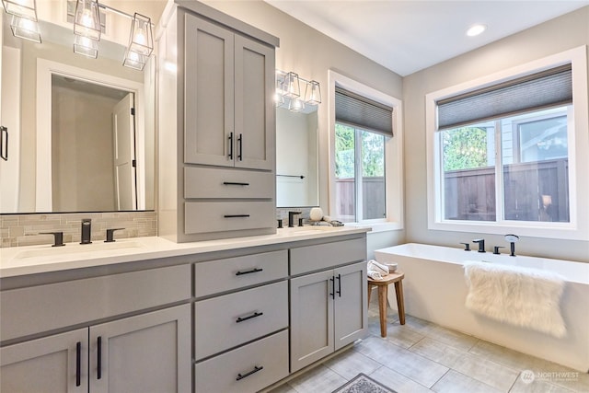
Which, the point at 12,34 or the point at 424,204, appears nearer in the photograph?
the point at 12,34

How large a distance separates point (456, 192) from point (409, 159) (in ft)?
2.22

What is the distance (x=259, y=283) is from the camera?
1.50 meters

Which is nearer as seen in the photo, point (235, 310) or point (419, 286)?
point (235, 310)

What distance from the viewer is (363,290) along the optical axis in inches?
82.3

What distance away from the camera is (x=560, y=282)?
6.06 ft

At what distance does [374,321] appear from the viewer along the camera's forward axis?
2.54m

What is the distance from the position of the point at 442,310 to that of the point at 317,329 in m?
1.35

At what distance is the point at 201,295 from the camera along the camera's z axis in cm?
129

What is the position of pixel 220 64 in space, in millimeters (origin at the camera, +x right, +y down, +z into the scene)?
(-422, -750, 1557)

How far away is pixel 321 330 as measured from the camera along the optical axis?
181cm

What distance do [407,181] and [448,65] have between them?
4.64 feet

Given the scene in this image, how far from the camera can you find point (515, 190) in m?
2.85

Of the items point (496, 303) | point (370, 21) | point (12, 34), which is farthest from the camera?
point (370, 21)

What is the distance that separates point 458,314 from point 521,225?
1.22 metres

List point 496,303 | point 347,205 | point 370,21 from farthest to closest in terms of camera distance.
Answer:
point 347,205, point 370,21, point 496,303

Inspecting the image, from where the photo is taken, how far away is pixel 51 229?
4.61 feet

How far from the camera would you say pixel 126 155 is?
1683 millimetres

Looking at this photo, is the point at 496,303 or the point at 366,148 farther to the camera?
the point at 366,148

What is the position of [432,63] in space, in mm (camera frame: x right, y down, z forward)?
(1641, -1581, 3260)

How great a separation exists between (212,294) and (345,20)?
2513 millimetres

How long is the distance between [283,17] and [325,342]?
259 cm

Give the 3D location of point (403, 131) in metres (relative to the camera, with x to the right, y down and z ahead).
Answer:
(1.42, -0.85, 3.56)
